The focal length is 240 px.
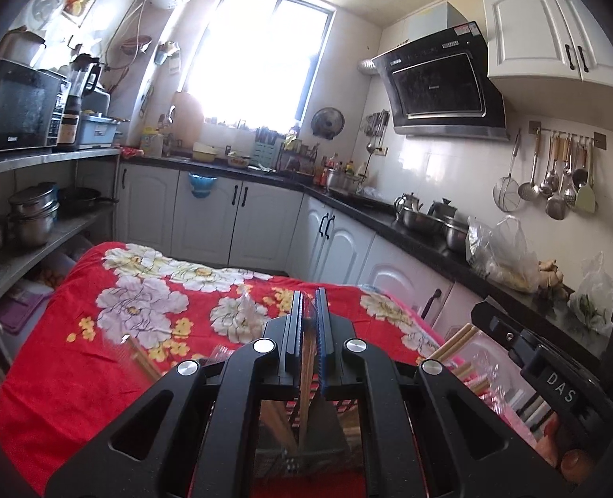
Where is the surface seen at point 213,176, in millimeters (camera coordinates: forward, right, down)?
(1354, -564, -438)

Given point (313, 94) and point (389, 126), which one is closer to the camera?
point (389, 126)

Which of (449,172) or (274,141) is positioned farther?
(274,141)

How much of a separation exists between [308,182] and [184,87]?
4.536 feet

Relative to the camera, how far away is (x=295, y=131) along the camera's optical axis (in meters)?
1.927

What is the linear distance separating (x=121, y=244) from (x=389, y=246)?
78.9 centimetres

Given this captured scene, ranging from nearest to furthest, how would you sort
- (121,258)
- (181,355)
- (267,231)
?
(181,355)
(121,258)
(267,231)

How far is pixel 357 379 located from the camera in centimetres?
6.9

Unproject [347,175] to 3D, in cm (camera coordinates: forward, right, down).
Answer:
(150.4, 26.7, -47.0)

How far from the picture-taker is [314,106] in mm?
1894

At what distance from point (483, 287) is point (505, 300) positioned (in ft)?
0.227

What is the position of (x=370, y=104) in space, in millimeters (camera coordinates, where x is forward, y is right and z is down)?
(1926, 595, -1337)

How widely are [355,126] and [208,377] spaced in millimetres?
2343

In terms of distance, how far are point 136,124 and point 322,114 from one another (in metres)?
1.565

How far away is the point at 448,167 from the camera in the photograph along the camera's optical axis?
3.759 ft

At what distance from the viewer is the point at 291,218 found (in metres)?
1.624

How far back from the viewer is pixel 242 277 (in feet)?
1.705

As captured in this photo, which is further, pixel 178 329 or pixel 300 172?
pixel 300 172

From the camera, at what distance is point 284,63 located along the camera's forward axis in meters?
1.746

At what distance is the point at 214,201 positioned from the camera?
1418 millimetres

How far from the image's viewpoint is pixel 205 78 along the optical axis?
5.183ft

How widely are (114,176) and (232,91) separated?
4.023 ft

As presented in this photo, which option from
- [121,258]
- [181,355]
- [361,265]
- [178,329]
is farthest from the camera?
[361,265]
